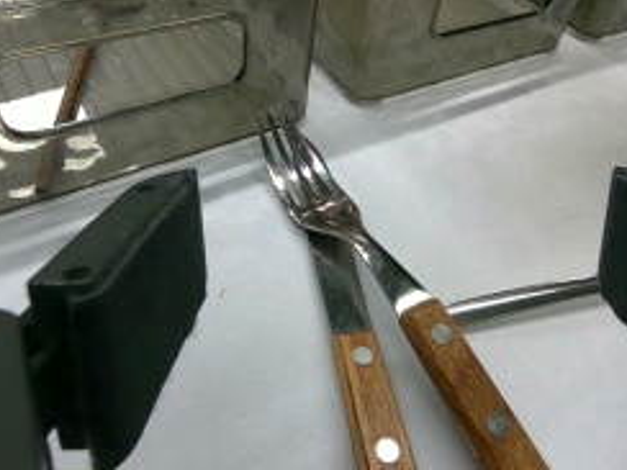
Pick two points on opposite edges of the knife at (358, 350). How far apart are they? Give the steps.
Real span ≈ 1.4 cm
Edge pixels: (335, 357), (380, 345)
Span in the image = √((380 - 335)² + (357 - 345)²) = 47 px
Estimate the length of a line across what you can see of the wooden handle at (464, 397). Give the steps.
Real span ≈ 1.3 cm
Edge pixels: (451, 406), (490, 381)
Span in the image = √((490 - 451)² + (406 - 381)²) = 46 px
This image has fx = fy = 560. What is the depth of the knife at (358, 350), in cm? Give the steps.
Depth = focal length × real span / span in the image = 560 × 1.4 / 47 = 16.7 cm
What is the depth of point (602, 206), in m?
0.24
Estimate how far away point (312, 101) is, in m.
0.27
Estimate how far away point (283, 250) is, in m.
0.20
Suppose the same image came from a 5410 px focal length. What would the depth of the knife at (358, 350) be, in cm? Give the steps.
Depth = focal length × real span / span in the image = 5410 × 1.4 / 47 = 161.1 cm
